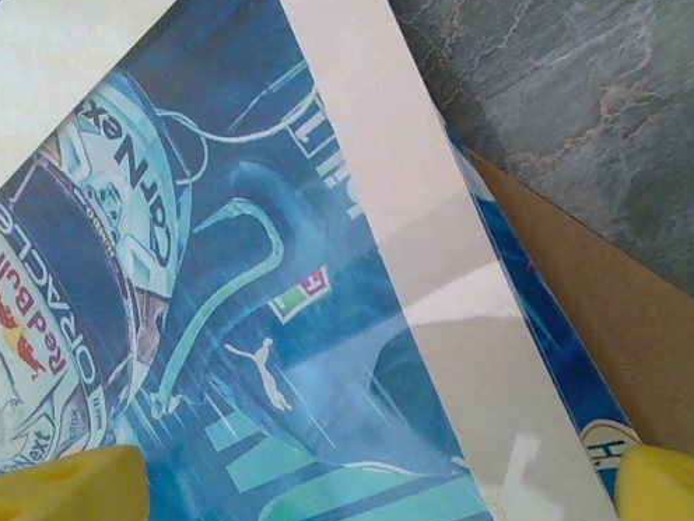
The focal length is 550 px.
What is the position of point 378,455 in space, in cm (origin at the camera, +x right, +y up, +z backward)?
(0.9, -5.4, -14.9)

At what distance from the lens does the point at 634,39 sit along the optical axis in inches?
4.06

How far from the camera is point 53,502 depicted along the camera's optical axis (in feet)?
0.236

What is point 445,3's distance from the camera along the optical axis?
0.394 ft

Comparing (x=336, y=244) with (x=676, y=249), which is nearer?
(x=676, y=249)

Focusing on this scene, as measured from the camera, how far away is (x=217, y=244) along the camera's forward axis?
0.165 m

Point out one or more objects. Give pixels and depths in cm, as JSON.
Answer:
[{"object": "backing board", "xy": [654, 342], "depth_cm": 11.0}, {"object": "grey marble table", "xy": [626, 62], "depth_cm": 10.5}]

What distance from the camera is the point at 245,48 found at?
0.483 feet

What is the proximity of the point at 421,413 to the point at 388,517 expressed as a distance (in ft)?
0.117

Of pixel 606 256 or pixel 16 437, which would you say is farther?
pixel 16 437

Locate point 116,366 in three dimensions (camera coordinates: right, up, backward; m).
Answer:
(-0.082, -0.038, -0.200)

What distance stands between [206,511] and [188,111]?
0.134 m

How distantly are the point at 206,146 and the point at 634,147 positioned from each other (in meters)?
0.112

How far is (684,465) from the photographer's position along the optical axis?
7.8 centimetres

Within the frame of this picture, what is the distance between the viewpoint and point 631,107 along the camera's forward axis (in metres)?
0.105

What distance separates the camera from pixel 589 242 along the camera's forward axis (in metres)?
0.113

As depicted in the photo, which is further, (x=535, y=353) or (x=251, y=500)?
(x=251, y=500)

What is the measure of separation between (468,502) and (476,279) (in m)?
0.059
